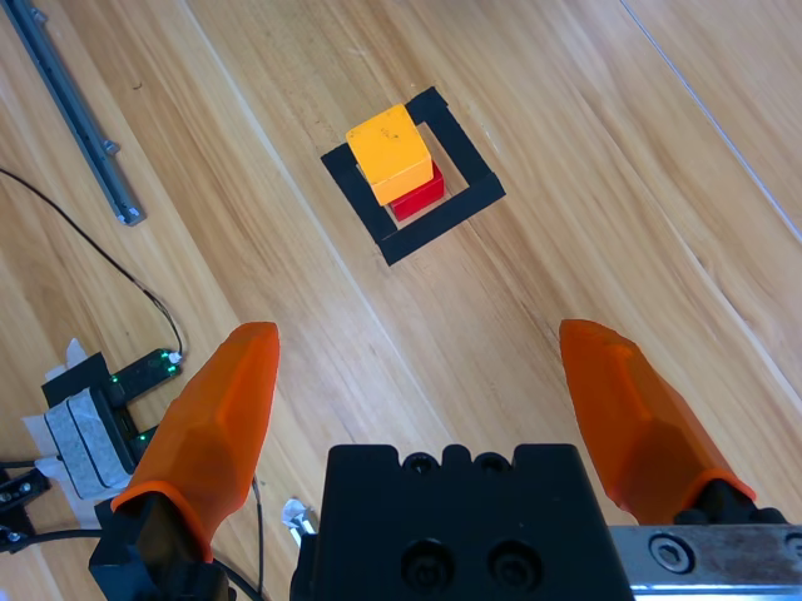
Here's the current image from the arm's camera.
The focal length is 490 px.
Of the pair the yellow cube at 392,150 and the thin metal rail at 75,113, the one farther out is the thin metal rail.
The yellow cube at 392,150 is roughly 1.6 in across.
